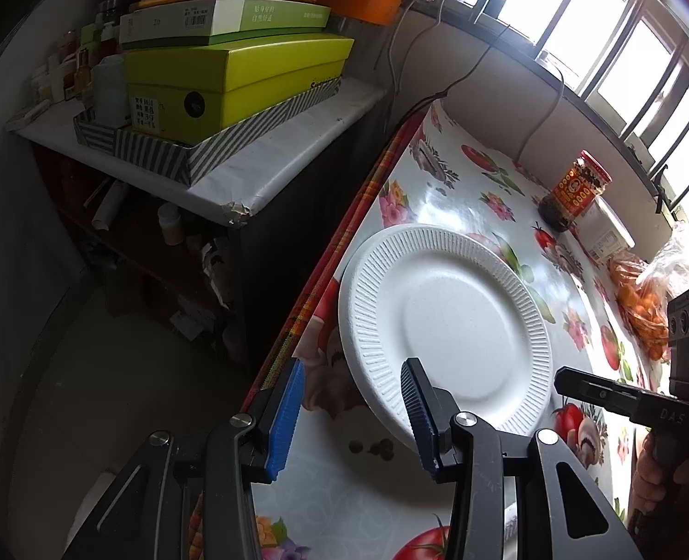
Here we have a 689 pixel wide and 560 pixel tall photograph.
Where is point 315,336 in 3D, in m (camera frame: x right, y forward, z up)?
(-0.015, 0.144, -0.029)

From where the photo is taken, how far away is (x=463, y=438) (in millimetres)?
65

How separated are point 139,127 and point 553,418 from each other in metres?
0.474

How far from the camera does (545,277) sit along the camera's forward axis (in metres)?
0.264

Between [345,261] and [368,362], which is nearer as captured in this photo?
[368,362]

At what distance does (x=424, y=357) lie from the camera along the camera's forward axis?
15.9 centimetres

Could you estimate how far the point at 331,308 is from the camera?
155mm

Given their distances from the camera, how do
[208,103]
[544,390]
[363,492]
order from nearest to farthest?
[363,492], [544,390], [208,103]

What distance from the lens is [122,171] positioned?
199 millimetres

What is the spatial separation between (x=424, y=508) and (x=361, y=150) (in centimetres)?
63.4

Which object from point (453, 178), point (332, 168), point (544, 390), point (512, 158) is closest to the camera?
point (544, 390)

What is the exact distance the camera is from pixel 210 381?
25.99 inches

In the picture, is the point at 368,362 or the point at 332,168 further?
the point at 332,168

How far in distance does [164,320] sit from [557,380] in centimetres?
87.2

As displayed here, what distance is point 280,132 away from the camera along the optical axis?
0.276 metres

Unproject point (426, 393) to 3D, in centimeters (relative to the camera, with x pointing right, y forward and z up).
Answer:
(2.7, 8.7, -3.8)

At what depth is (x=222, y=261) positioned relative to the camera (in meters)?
0.449

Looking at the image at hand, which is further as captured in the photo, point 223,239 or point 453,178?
point 223,239

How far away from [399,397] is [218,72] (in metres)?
0.249

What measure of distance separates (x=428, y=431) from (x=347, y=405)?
0.247 feet

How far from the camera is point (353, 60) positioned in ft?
1.455

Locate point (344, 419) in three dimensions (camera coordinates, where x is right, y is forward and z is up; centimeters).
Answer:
(0.0, 13.4, -7.2)

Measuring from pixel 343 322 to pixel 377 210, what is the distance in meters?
0.095
